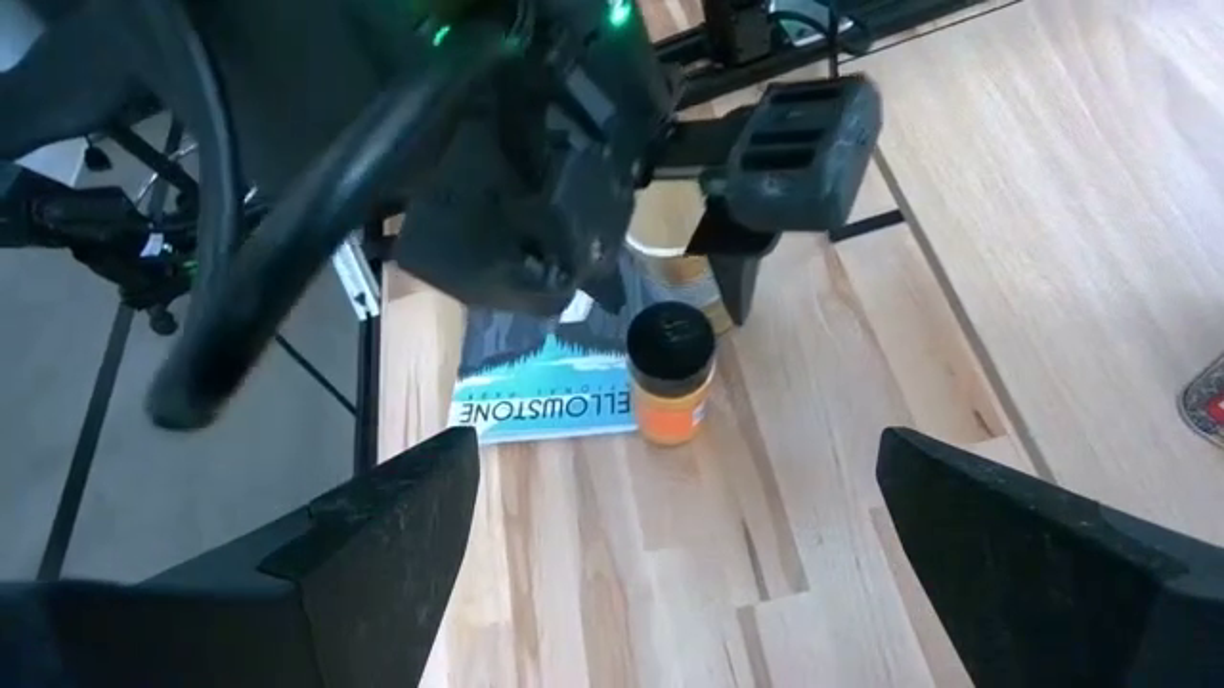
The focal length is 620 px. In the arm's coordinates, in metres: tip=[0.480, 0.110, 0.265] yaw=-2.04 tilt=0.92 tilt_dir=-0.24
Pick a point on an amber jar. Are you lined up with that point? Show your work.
Amber jar: at (672, 375)
Spot straight below the gripper: (790, 622)
Gap right in the picture ≈ -0.035 m
Gap up in the picture ≈ 0.101 m
Picture right, in the arm's axes = (cos(yaw), sin(yaw)) = (cos(-2.04), sin(-2.04)) = (-0.452, -0.892)
Picture up, in the arm's axes = (-sin(yaw), cos(yaw)) = (0.892, -0.452)
Move = gap right * picture right + gap up * picture up = -0.035 * (-0.452, -0.892) + 0.101 * (0.892, -0.452) = (0.106, -0.014) m
Goal = tip + move = (0.480, 0.110) + (0.106, -0.014) = (0.586, 0.096) m
Length of the move = sqrt(0.106^2 + (-0.014)^2) = 0.107 m
Lined up (within 0.02 m)? 0.107 >= 0.02, so no
